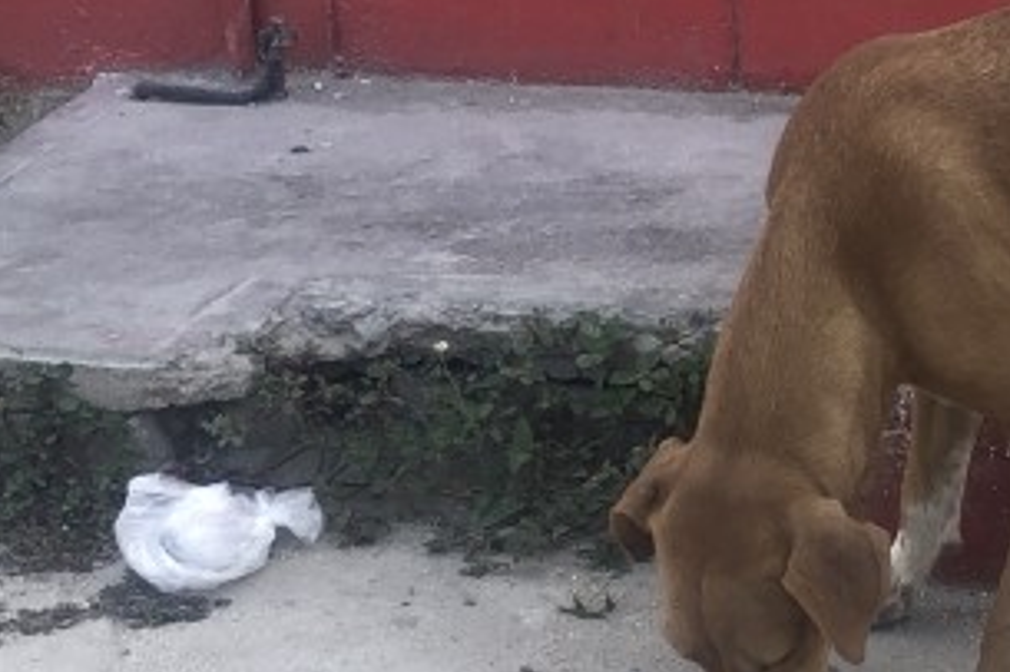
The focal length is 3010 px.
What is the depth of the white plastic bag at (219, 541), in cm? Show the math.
Edges: (114, 520), (318, 541)
Real size ≈ 33.8 cm
Size in pixels = √((318 − 114)² + (541 − 520)²) = 205 px
Distance = focal length × real size ÷ size in pixels = 3010 × 33.8 ÷ 205 = 496.3 cm
